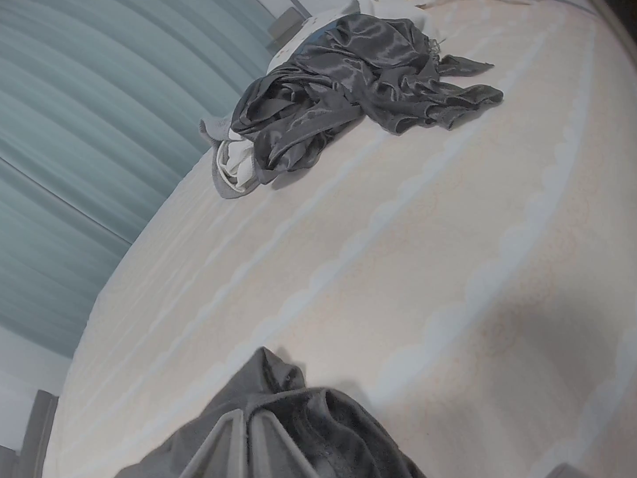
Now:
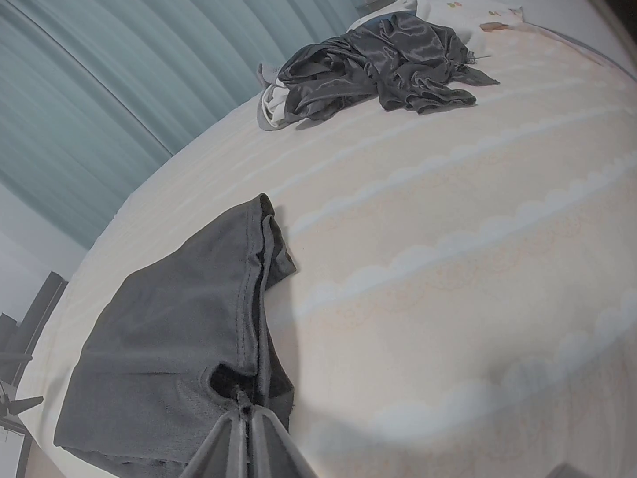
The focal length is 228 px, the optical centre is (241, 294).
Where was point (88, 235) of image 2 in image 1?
[67, 343]
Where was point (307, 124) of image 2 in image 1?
[287, 179]
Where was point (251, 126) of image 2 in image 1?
[209, 197]
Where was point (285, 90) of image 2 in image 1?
[246, 143]
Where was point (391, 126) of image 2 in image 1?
[427, 155]
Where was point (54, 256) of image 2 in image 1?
[38, 373]
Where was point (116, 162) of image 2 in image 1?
[77, 264]
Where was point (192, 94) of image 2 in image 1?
[135, 178]
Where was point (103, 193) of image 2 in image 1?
[72, 298]
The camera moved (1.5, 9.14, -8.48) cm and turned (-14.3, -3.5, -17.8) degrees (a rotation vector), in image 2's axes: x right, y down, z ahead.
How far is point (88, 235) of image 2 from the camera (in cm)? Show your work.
Same point in image 1: (67, 343)
Lens distortion: too large to triangulate
Depth by eye ≈ 213.3 cm
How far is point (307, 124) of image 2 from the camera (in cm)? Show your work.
Same point in image 1: (287, 179)
Lens distortion: too large to triangulate
Depth by eye ≈ 29.0 cm
